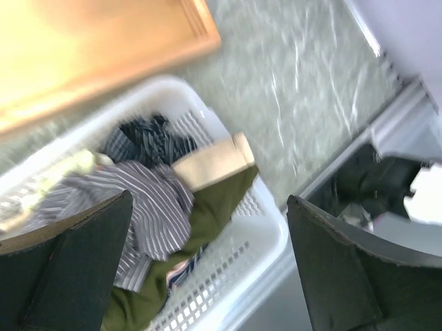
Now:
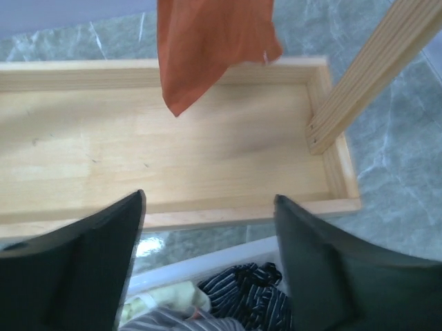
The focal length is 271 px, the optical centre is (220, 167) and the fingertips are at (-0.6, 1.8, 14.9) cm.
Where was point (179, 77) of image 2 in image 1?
out of view
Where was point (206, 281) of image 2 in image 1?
[102, 144]
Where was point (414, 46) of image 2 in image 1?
out of view
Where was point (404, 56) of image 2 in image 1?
out of view
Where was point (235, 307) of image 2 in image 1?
[139, 157]
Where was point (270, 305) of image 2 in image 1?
[166, 147]
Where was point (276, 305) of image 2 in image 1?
[171, 145]
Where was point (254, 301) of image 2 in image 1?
[151, 146]
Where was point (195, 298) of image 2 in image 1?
[96, 160]
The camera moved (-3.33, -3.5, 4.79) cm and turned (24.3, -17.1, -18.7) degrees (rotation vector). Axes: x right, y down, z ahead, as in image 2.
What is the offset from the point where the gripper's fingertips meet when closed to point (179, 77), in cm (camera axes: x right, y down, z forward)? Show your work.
In image 1: out of view, so can't triangulate
Depth ≈ 21.2 cm
Right of the camera = (x − centre x) × depth ÷ focal length = (179 − 220) × 21.2 ÷ 271 = -3.2 cm
Down from the camera = (y − centre y) × depth ÷ focal length = (77 − 167) × 21.2 ÷ 271 = -7.0 cm
Offset = (right, down, depth) − fingertips = (-3.2, -7.0, 21.2) − (-0.6, 1.8, 14.9) = (-2.6, -8.8, 6.3) cm
Between the fingers? no
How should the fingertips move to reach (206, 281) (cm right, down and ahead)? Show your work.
In image 1: (102, 144)
Lens distortion: small
Without the rotation = (102, 144) rotated by (-24.3, 17.1, 18.7) degrees = (181, 235)
Shift in y = 235 − 281 = -46 px
Pixels from centre = 235 − 167 = 68 px
Depth = (focal length × move down − pixels from centre × move ahead) ÷ shift = (271 × (-3.5) − 68 × 4.79) ÷ (-46) = (-948.5 − 325.72) ÷ (-46) = -1274.22 ÷ (-46) = 27.7 cm
Right of the camera = (x − centre x) × depth ÷ focal length = (206 − 220) × 27.7 ÷ 271 = -1.4 cm
Down from the camera = (y − centre y) × depth ÷ focal length = (281 − 167) × 27.7 ÷ 271 = 11.7 cm
Offset = (right, down, depth) − fingertips = (-1.4, 11.7, 27.7) − (-0.6, 1.8, 14.9) = (-0.8, 9.9, 12.8) cm
Between the fingers? no
